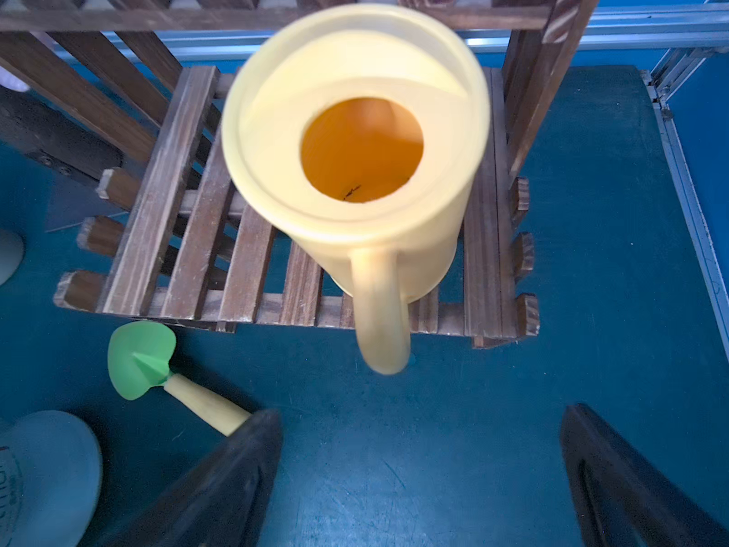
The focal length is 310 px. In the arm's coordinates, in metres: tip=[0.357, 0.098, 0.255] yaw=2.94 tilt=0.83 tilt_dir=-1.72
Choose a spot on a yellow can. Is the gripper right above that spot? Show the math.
Yellow can: at (270, 156)
Going straight down, the gripper lands at: (418, 401)
Offset right in the picture ≈ -0.044 m
Offset up in the picture ≈ 0.077 m
Picture right, in the arm's axes = (cos(yaw), sin(yaw)) = (cos(2.94), sin(2.94)) = (-0.980, 0.200)
Picture up, in the arm's axes = (-sin(yaw), cos(yaw)) = (-0.200, -0.980)
Move = offset right × picture right + offset up × picture up = -0.044 × (-0.980, 0.200) + 0.077 × (-0.200, -0.980) = (0.028, -0.084) m
New position = tip + move = (0.357, 0.098) + (0.028, -0.084) = (0.385, 0.014) m
Length of the move = √(0.028² + (-0.084)²) = 0.089 m
Lined up (within 0.02 m)? 0.089 ≥ 0.02, so no
